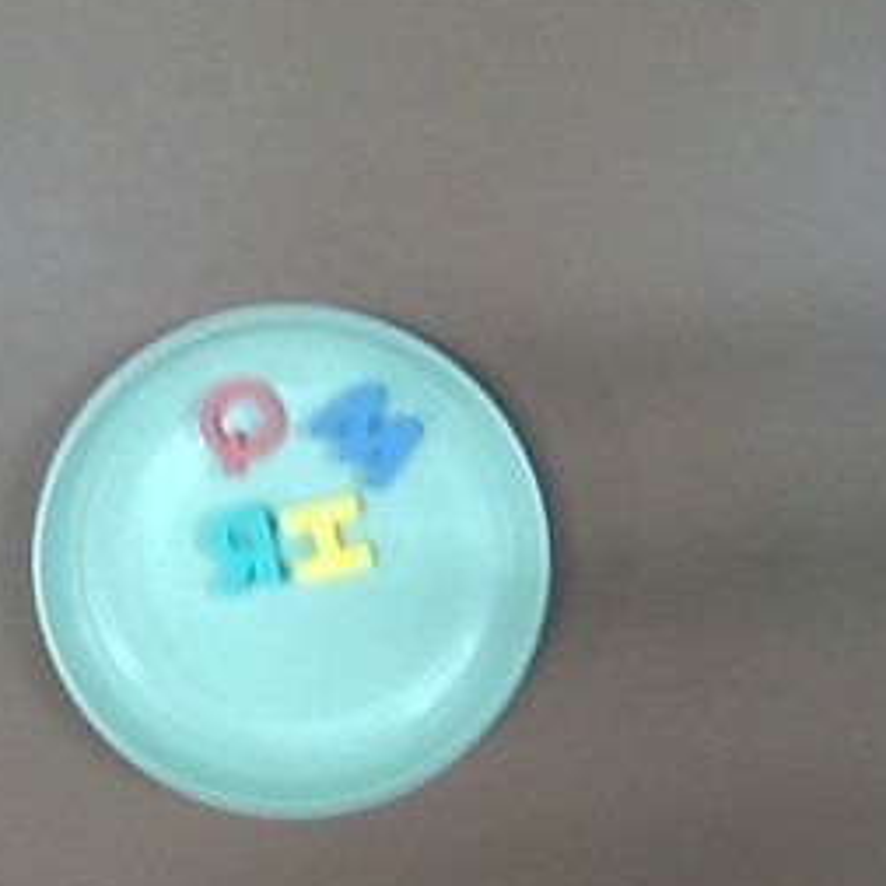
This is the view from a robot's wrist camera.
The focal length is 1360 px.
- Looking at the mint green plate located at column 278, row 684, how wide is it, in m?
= 0.199
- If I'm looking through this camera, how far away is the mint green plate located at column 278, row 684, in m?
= 0.555
